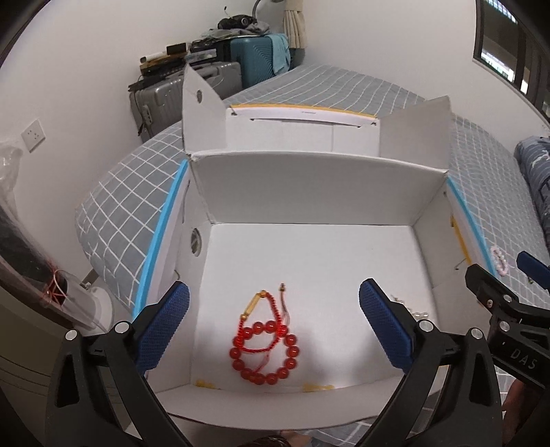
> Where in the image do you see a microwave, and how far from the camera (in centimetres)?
Microwave not visible
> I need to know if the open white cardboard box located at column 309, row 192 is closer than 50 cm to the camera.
Yes
